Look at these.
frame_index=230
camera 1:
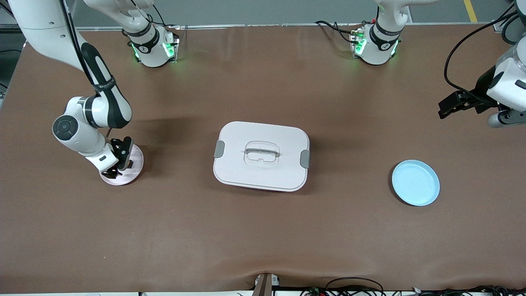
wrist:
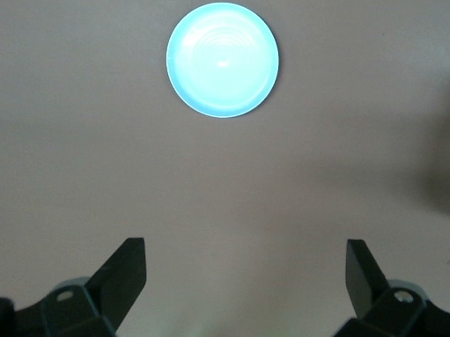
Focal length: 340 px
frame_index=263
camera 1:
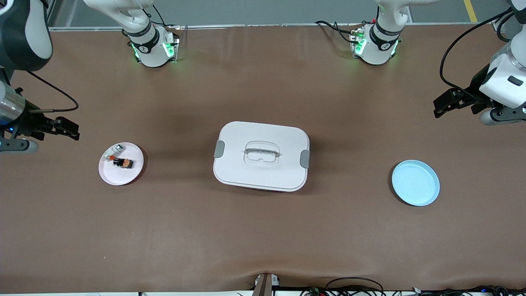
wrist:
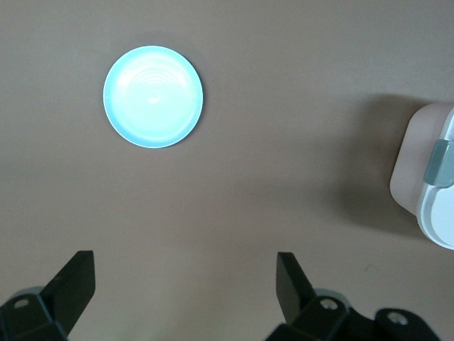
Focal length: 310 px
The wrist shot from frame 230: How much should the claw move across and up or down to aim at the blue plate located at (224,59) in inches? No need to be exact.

2 inches left; 6 inches up

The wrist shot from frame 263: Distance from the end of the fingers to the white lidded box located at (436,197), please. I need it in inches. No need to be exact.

17 inches

